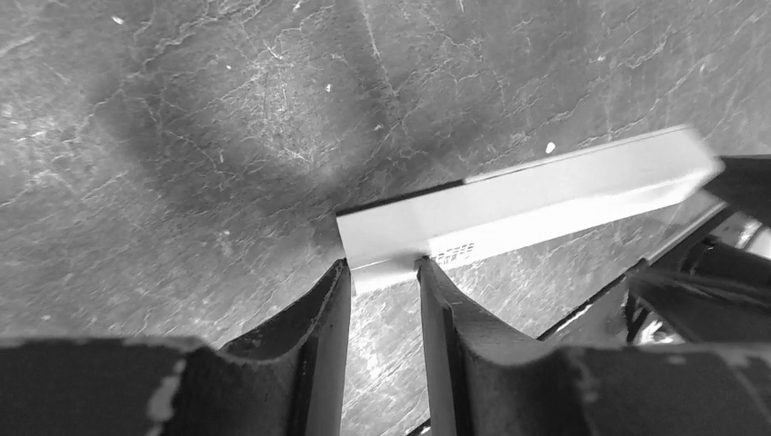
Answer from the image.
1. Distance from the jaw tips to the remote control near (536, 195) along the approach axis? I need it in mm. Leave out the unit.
22
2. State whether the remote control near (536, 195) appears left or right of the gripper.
right
